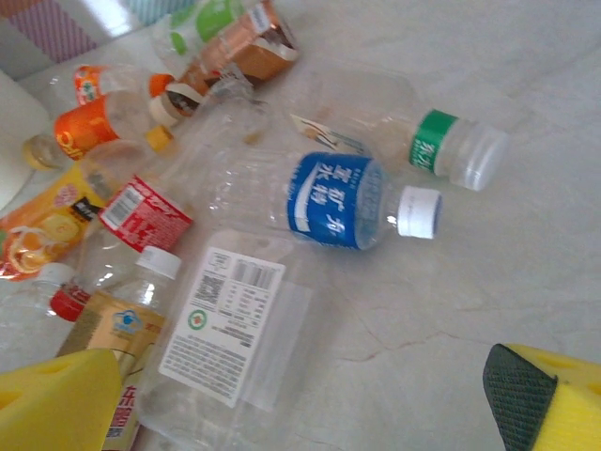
How far away from the viewer does the green-label bottle seen at (451, 150) sit? (in meters) Just the number.
Answer: 0.225
Compute the norm of the vector from point (483, 90) to the rounder blue-label bottle seen at (333, 202). (in meters) Just the number.
Answer: 0.168
Of the two, point (547, 116) and the white printed label seen at (235, 324), which one is farther back?
Answer: point (547, 116)
Give me the range from the camera to the rounder blue-label bottle seen at (333, 202). (in meters) Just the number.
Answer: 0.219
between point (101, 384) and point (483, 90) which is further from camera
Answer: point (483, 90)
how far is it the green-label bottle seen at (451, 150) to the white printed label seen at (235, 324)
(in meters) Just the number.
Answer: 0.168
Going by depth from the camera, is point (428, 402) the nearer one relative to point (410, 63)? Answer yes or no.
Answer: yes
Could you work out the distance between point (85, 17) and point (547, 116)? (in meters) Just the number.
Answer: 0.589
